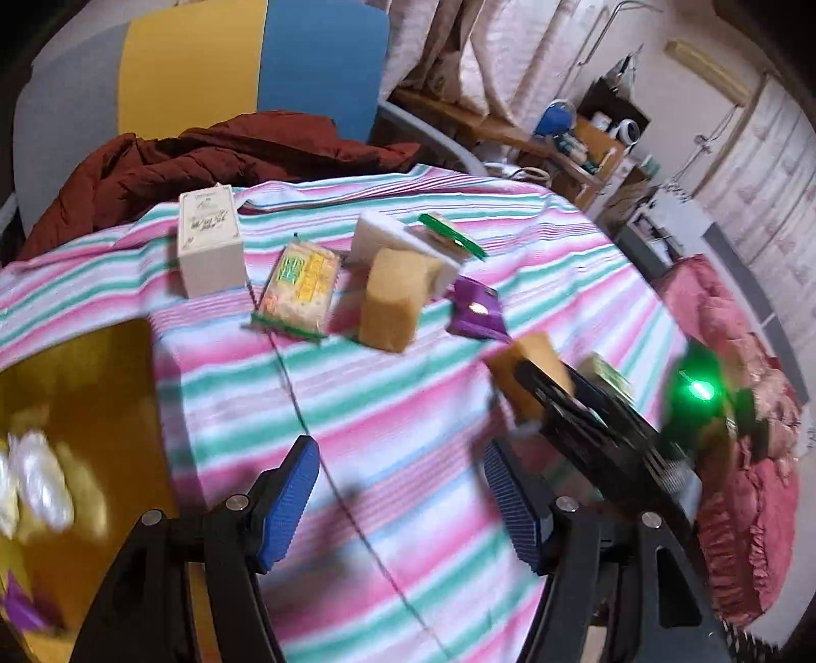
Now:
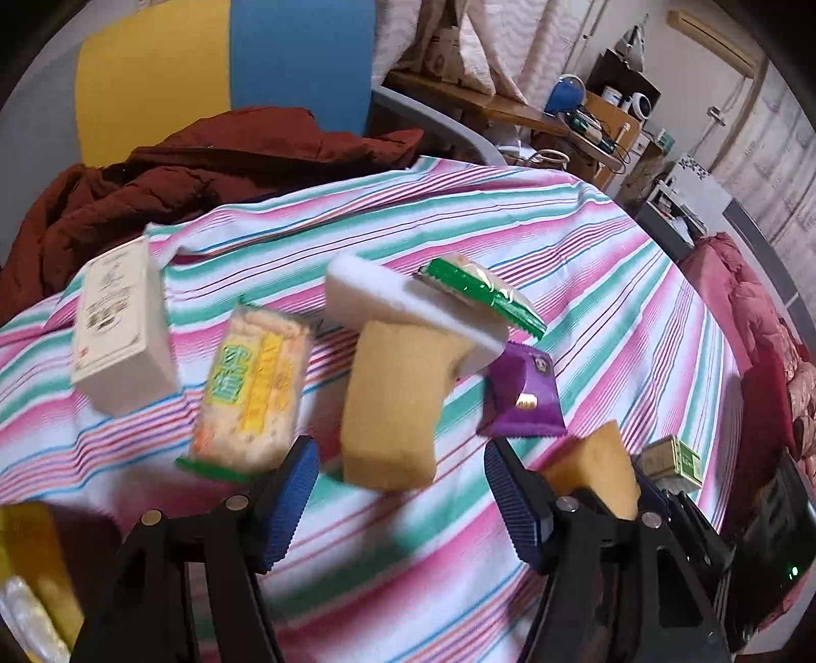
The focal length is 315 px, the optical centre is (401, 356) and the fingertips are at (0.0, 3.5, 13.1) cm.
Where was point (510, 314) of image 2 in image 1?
[467, 247]
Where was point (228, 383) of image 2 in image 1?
[289, 274]
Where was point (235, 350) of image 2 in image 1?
[293, 258]
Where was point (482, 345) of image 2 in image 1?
[449, 264]
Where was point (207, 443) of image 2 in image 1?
[273, 303]
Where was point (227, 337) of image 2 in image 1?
[286, 252]
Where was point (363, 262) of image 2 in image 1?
[381, 215]
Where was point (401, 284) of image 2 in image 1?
[403, 228]
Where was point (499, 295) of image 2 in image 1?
[461, 236]
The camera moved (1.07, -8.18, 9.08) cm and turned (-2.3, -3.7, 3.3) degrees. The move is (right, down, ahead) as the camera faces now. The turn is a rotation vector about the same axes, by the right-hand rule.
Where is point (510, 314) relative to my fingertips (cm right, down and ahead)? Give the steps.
Same point in image 1: (467, 247)
Lens distortion: too large to triangulate
Depth ≈ 13.6 cm
Right of the camera ≈ 5.0 cm
Down from the camera ≈ -1.9 cm
Offset = (right, down, depth) - fingertips = (5.0, -1.9, 13.6) - (0.0, 3.5, 13.1) = (5.0, -5.4, 0.5) cm
Would closing now pinch that exact spot? no
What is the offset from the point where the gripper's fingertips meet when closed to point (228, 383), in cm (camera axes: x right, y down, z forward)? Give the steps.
Same point in image 1: (289, 274)
Lens distortion: too large to triangulate
Depth ≈ 13.9 cm
Right of the camera ≈ -8.5 cm
Down from the camera ≈ 1.3 cm
Offset = (right, down, depth) - fingertips = (-8.5, 1.3, 13.9) - (0.0, 3.5, 13.1) = (-8.5, -2.2, 0.8) cm
Would closing now pinch that exact spot? no
